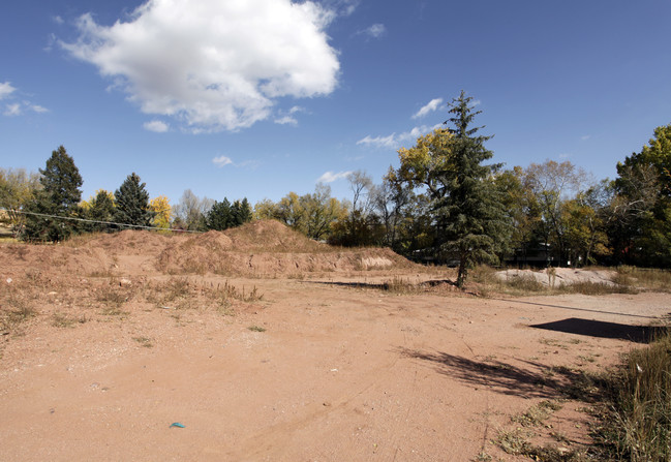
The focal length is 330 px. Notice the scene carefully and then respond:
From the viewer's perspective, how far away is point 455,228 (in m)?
16.0

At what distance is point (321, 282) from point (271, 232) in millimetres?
16345

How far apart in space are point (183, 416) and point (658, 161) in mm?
55244

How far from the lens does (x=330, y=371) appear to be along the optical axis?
6098mm

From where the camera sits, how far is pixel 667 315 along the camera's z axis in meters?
12.1

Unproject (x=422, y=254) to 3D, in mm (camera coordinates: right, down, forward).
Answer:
(14014, 3837, 53719)

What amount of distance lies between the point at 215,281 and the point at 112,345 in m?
12.2

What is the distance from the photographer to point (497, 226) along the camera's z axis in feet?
53.5

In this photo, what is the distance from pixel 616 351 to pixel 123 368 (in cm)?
1036

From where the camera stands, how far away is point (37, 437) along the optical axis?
367 cm

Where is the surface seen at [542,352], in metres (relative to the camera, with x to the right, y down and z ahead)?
(4.72, 2.79, 7.61)

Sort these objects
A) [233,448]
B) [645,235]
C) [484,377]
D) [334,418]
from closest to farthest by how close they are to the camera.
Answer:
[233,448] → [334,418] → [484,377] → [645,235]

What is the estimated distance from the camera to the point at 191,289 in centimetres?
1160

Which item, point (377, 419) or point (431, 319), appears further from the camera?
point (431, 319)

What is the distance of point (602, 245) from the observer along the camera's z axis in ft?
119

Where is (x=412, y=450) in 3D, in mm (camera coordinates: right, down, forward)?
(862, 2470, 3752)

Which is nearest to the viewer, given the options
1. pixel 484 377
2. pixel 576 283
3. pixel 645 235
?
pixel 484 377

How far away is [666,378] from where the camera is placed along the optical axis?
4.62 meters

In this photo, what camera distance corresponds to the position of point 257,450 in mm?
3678

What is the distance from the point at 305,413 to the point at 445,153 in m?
16.3

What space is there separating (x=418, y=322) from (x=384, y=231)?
47.7 metres

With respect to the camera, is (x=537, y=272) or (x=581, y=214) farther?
(x=581, y=214)
